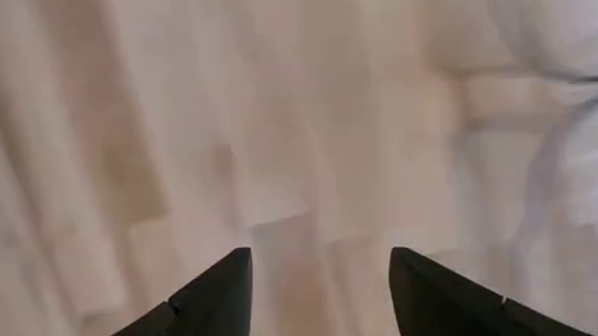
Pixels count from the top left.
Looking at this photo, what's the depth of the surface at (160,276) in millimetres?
251
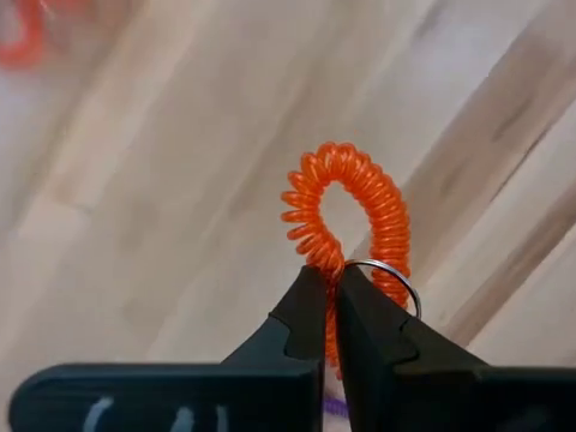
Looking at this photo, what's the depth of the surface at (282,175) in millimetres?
212
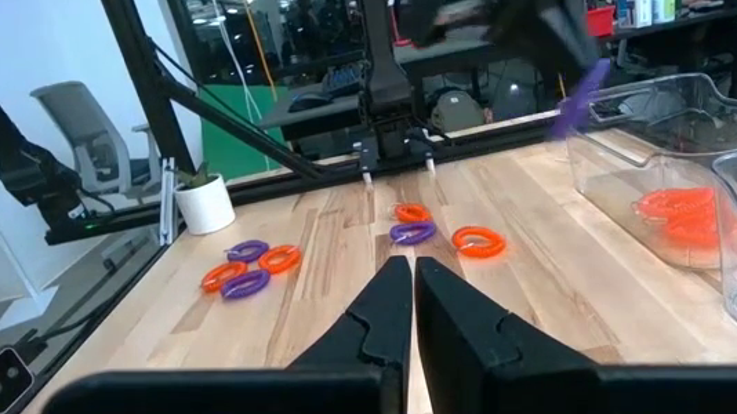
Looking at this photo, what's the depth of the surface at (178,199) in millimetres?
677
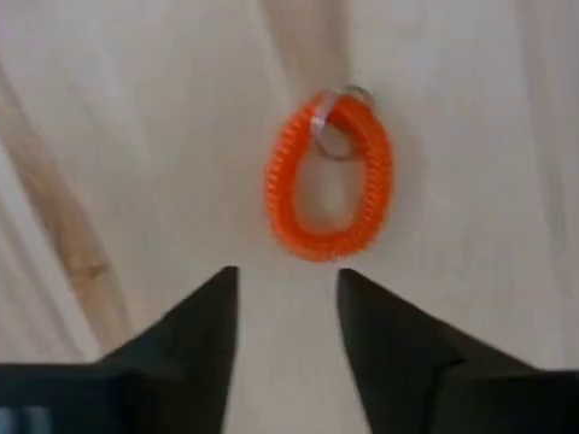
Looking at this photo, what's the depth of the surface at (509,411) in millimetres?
48
